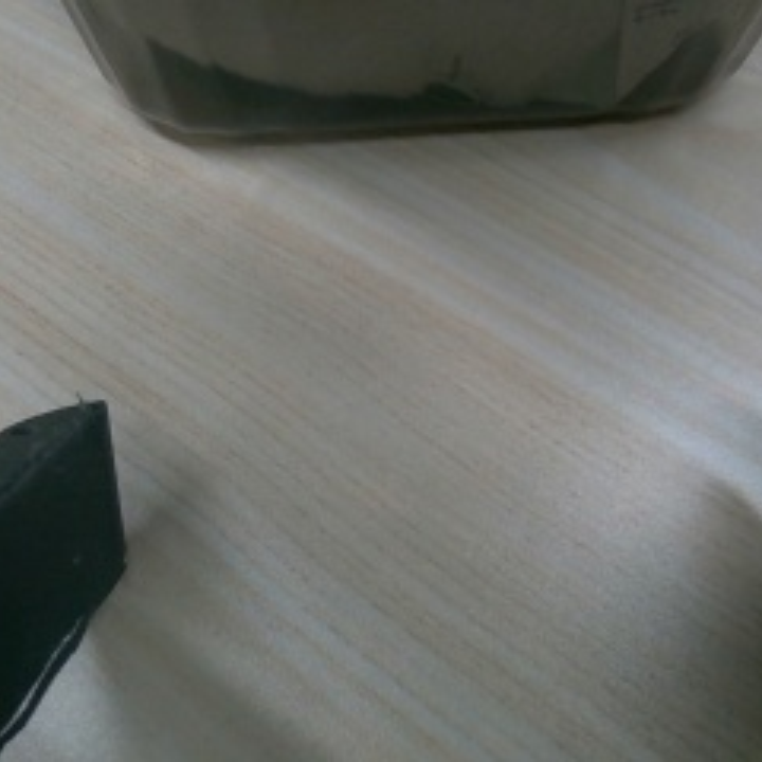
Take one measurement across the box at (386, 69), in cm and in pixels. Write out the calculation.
Real size ≈ 11.3 cm
Opposite edges: (103, 69), (735, 69)
Size in the image = 735 - 103 = 632 px
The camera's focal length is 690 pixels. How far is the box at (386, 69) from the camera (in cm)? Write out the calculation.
Depth = focal length · real size / size in the image = 690 · 11.3 / 632 = 12.3 cm
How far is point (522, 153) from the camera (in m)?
0.130
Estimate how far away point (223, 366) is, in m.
0.109
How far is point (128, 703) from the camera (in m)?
0.088
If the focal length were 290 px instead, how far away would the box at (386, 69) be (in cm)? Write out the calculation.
Depth = focal length · real size / size in the image = 290 · 11.3 / 632 = 5.2 cm
